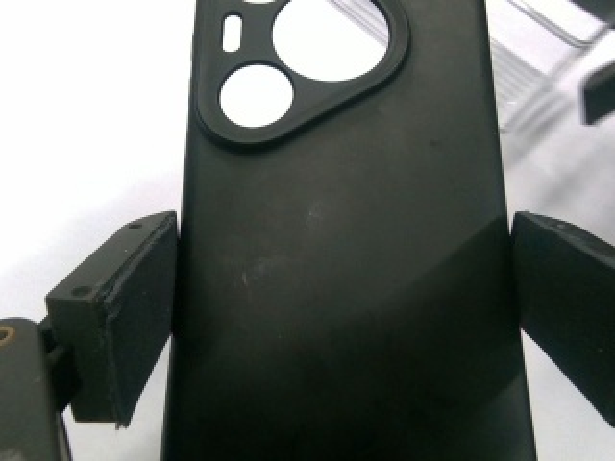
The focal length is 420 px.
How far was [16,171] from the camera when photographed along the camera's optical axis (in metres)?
0.197

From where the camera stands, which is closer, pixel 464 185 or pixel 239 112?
pixel 464 185

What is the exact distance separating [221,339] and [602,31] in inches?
11.75

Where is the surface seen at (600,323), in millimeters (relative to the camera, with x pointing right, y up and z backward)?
(46, -15, -65)

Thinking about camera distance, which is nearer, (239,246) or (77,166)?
(239,246)

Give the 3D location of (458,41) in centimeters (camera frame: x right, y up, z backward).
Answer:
(3.7, 4.6, -10.2)

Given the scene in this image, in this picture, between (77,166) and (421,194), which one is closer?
(421,194)

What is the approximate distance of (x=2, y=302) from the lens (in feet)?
0.550

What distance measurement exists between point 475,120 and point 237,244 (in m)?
0.060

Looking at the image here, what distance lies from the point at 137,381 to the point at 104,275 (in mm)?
21

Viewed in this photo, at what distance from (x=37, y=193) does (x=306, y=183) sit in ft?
0.542

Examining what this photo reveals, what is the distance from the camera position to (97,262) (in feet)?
0.230

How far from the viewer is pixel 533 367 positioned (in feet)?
0.679

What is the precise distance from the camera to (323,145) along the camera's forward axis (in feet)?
0.302

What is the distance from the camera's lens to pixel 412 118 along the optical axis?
95mm

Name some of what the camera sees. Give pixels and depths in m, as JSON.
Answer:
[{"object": "black phone case", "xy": [344, 250], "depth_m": 0.085}]

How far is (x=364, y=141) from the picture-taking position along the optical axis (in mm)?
93

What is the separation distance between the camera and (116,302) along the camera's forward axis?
0.063 m
